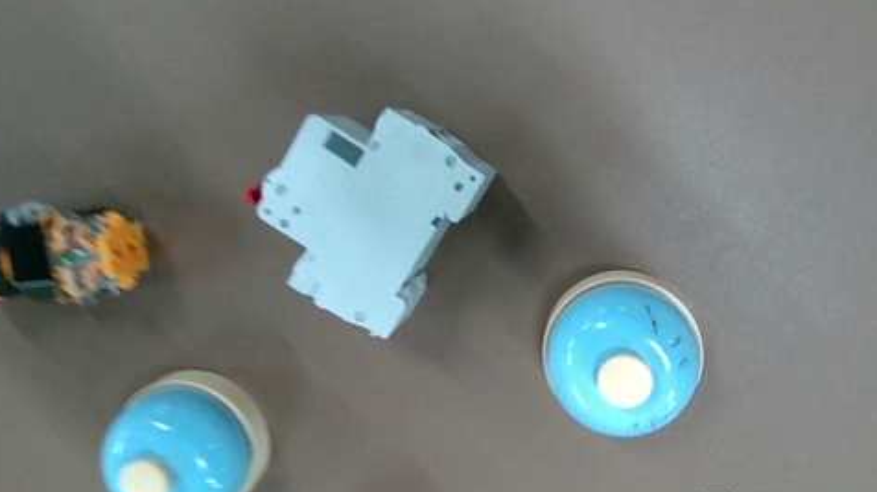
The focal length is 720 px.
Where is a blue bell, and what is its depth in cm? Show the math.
Pixel: (623, 354)
Edges: (566, 409), (676, 298)
Size in pixels = sqrt((676 - 566)^2 + (409 - 298)^2) = 156 px
True size: about 5.9 cm
Depth = focal length * true size / size in pixels = 720 * 5.9 / 156 = 27.2 cm
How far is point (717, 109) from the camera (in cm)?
27.5
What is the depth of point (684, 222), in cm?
28.4
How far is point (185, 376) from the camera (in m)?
0.306
